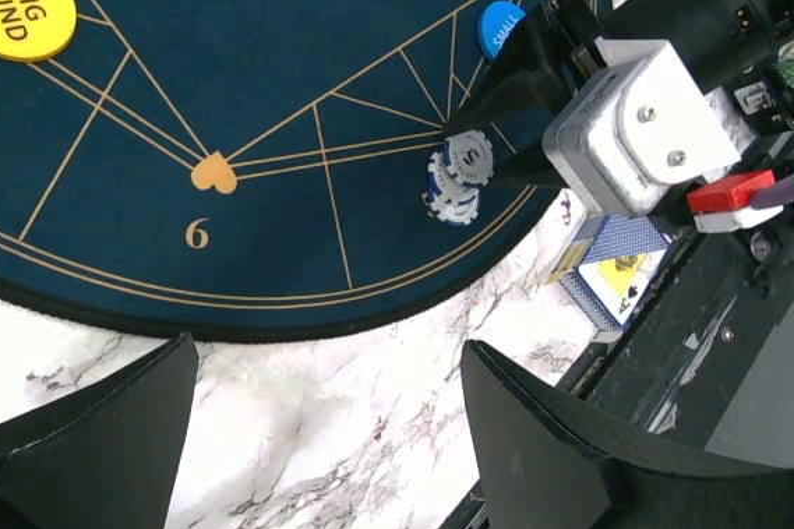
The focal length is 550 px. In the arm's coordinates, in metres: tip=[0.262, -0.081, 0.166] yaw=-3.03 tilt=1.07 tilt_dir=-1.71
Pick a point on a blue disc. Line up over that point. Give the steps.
Blue disc: pixel (501, 16)
Going straight down, the gripper lands at: (215, 358)
Offset right in the picture ≈ 0.185 m
Offset up in the picture ≈ 0.239 m
Picture right, in the arm's axes = (cos(yaw), sin(yaw)) = (cos(-3.03), sin(-3.03)) = (-0.994, -0.111)
Picture up, in the arm's axes = (-sin(yaw), cos(yaw)) = (0.111, -0.994)
Move = offset right · picture right + offset up · picture up = 0.185 · (-0.994, -0.111) + 0.239 · (0.111, -0.994) = (-0.157, -0.258) m
Goal = tip + move = (0.262, -0.081) + (-0.157, -0.258) = (0.105, -0.339) m
Distance to move = √((-0.157)² + (-0.258)²) = 0.302 m
Lined up before the move (within 0.02 m)? 0.302 ≥ 0.02, so no
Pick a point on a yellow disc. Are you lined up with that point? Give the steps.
Yellow disc: pixel (10, 2)
Going straight down, the gripper lands at: (215, 358)
Offset right in the picture ≈ -0.105 m
Offset up in the picture ≈ 0.161 m
Picture right, in the arm's axes = (cos(yaw), sin(yaw)) = (cos(-3.03), sin(-3.03)) = (-0.994, -0.111)
Picture up, in the arm's axes = (-sin(yaw), cos(yaw)) = (0.111, -0.994)
Move = offset right · picture right + offset up · picture up = -0.105 · (-0.994, -0.111) + 0.161 · (0.111, -0.994) = (0.122, -0.148) m
Goal = tip + move = (0.262, -0.081) + (0.122, -0.148) = (0.384, -0.229) m
Distance to move = √(0.122² + (-0.148)²) = 0.192 m
Lined up (within 0.02 m)? 0.192 ≥ 0.02, so no
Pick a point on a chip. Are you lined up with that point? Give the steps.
Chip: pixel (466, 151)
Going straight down, the gripper lands at: (215, 358)
Offset right in the picture ≈ 0.146 m
Offset up in the picture ≈ 0.130 m
Picture right, in the arm's axes = (cos(yaw), sin(yaw)) = (cos(-3.03), sin(-3.03)) = (-0.994, -0.111)
Picture up, in the arm's axes = (-sin(yaw), cos(yaw)) = (0.111, -0.994)
Move = offset right · picture right + offset up · picture up = 0.146 · (-0.994, -0.111) + 0.130 · (0.111, -0.994) = (-0.131, -0.145) m
Goal = tip + move = (0.262, -0.081) + (-0.131, -0.145) = (0.131, -0.226) m
Distance to move = √((-0.131)² + (-0.145)²) = 0.195 m
Lined up (within 0.02 m)? 0.195 ≥ 0.02, so no
